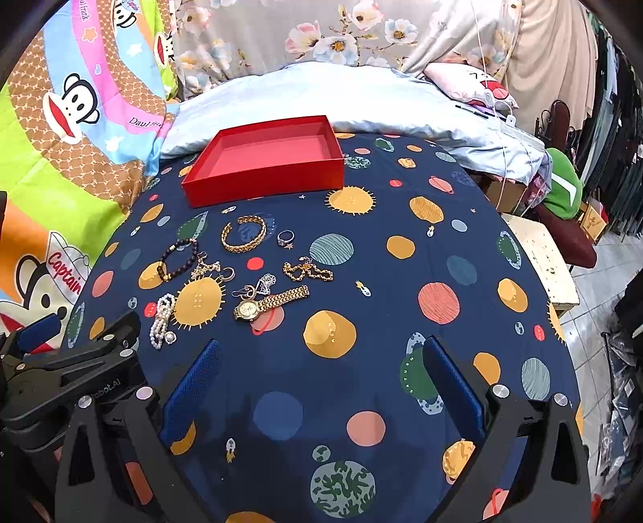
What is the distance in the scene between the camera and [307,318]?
0.231 meters

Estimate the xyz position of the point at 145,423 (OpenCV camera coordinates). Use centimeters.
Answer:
(-5.2, 4.5, 4.9)

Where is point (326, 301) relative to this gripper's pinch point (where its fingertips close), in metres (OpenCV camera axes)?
(0.002, -0.006, 0.112)

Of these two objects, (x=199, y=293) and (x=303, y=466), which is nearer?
(x=303, y=466)

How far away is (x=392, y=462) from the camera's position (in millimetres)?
146

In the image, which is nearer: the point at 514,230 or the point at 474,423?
the point at 474,423

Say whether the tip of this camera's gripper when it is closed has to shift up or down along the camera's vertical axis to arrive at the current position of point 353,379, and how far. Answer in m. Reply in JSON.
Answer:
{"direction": "down", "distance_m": 0.054}

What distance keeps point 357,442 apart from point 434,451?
0.217 ft

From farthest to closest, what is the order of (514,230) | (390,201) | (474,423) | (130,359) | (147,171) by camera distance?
(514,230), (147,171), (390,201), (130,359), (474,423)

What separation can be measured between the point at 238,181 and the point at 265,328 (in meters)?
0.216

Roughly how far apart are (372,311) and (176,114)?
930 mm

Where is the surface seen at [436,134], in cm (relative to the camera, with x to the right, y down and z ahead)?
(28.2, -33.8, 50.4)

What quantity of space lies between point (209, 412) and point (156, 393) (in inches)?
5.64

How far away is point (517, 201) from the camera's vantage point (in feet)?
2.105

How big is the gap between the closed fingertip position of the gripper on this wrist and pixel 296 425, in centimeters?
9.8

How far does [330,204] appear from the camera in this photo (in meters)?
0.333

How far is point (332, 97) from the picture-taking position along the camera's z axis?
63.4 cm

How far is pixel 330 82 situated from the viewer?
0.805 m

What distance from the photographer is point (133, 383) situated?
0.081 m

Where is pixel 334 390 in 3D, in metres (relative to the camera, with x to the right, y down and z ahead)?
(0.010, 0.098, 0.188)

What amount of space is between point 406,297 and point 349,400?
4.55 inches

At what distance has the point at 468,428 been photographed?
61 mm

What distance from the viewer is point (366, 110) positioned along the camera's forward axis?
54.4 centimetres

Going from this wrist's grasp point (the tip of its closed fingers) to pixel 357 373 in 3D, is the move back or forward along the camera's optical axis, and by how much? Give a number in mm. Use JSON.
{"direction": "forward", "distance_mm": 67}

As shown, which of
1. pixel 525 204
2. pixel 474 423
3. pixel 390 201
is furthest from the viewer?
pixel 525 204

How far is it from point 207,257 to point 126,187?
33.2 centimetres

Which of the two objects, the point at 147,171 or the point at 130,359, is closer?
the point at 130,359
